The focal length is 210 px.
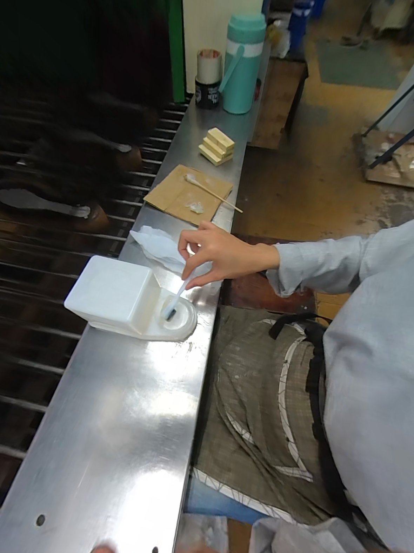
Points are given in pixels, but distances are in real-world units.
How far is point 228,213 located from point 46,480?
0.589 metres

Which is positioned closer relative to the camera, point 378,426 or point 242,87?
point 378,426

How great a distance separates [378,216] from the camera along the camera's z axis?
1.689 meters

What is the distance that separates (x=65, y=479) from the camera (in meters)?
0.297

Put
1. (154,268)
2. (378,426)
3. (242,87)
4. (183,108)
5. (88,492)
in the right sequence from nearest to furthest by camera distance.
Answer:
1. (378,426)
2. (88,492)
3. (154,268)
4. (242,87)
5. (183,108)

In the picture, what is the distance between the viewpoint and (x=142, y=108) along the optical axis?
76.7cm

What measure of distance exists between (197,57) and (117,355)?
90.7cm

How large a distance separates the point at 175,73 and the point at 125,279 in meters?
0.860

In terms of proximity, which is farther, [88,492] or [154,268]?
[154,268]

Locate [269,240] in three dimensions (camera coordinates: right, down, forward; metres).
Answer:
(0.240, -0.136, 0.797)

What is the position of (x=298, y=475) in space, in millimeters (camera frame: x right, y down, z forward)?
(142, 309, 324)

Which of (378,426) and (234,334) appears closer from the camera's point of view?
(378,426)

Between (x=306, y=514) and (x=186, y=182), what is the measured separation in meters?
0.713

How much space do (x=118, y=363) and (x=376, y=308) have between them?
1.283 ft

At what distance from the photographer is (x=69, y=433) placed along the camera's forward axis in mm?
323

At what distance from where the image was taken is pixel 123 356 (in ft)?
1.219

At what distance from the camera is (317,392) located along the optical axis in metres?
0.324

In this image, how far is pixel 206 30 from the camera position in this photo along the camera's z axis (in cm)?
64.1

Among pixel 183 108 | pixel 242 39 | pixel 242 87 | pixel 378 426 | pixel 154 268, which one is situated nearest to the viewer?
pixel 378 426

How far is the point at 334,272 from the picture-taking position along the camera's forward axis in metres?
0.351

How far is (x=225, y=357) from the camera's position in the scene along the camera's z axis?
0.458 m

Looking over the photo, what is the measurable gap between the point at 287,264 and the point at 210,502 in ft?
1.435

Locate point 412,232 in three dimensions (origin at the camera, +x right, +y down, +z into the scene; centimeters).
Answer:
(25.4, -5.5, 25.8)
